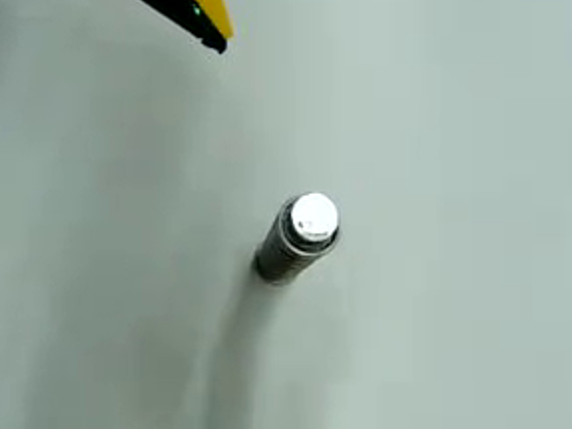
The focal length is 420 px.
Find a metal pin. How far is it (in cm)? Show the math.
Pixel: (303, 234)
Edges: (277, 215), (313, 260)
Size in the image = sqrt((313 - 277)^2 + (260 - 215)^2) = 58 px
Physical size: about 1.4 cm
Distance from the camera = focal length * physical size / size in the image = 420 * 1.4 / 58 = 10.1 cm
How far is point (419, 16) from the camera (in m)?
0.18
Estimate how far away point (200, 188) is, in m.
0.16
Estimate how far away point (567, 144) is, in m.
0.17
